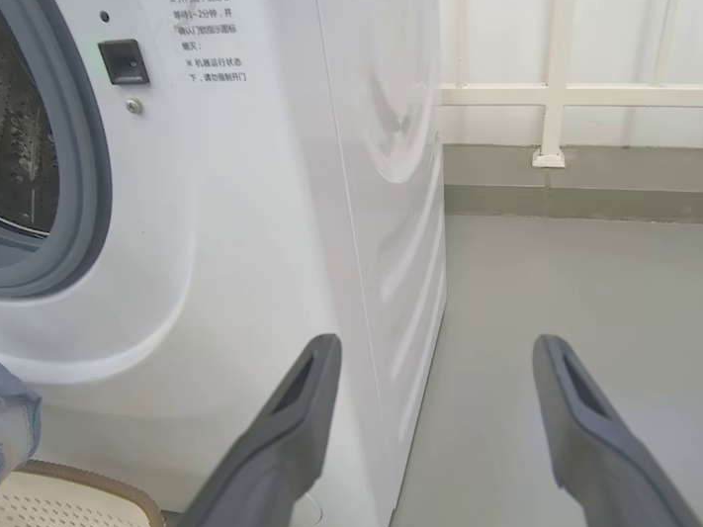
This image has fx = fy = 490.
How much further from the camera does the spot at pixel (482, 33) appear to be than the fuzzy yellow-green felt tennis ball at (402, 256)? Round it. I can't find the fuzzy yellow-green felt tennis ball in this picture.
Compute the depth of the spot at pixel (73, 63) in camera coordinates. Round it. About 27 cm.
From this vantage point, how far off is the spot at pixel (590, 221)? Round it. Close to 89 cm.
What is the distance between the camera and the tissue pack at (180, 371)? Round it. I can't tell, because I don't see any tissue pack.
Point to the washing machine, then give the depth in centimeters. (265, 211), 26 cm
